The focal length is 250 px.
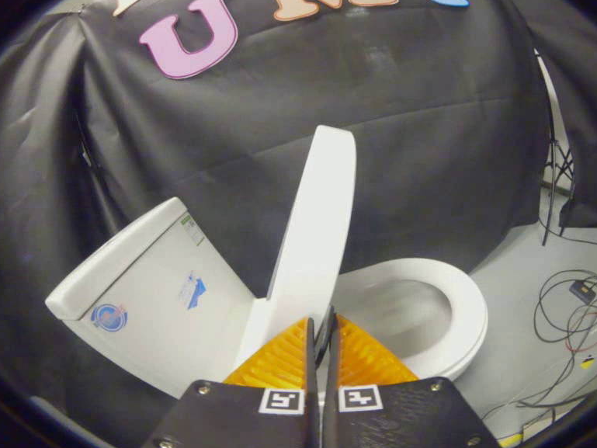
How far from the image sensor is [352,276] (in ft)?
1.736

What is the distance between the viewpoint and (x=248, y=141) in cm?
66.8

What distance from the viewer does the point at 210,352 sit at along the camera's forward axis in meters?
0.380

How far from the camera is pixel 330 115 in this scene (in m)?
0.616

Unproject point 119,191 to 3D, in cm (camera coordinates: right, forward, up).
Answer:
(-51.8, 59.7, 10.6)

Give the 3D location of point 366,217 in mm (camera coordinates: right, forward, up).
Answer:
(203, 738, 24)

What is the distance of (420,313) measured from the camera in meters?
0.404

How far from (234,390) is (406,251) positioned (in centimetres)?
80.6

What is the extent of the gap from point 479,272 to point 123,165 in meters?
1.308

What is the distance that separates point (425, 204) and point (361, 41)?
0.578 meters

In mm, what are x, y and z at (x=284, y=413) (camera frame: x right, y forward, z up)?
(-6, 56, -65)

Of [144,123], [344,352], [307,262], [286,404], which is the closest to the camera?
[286,404]

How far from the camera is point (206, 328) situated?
0.401 metres

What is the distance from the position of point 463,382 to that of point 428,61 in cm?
106.4

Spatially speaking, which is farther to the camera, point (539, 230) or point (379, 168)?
point (539, 230)

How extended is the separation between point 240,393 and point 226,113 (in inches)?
28.60

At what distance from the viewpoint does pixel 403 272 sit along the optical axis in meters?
0.461

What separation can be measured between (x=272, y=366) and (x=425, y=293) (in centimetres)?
42.1

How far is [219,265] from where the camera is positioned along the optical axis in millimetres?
524

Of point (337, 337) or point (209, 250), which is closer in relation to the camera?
point (337, 337)

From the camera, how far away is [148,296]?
312 mm

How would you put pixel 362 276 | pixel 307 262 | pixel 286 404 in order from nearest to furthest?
pixel 286 404, pixel 307 262, pixel 362 276

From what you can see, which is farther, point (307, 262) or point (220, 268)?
point (220, 268)
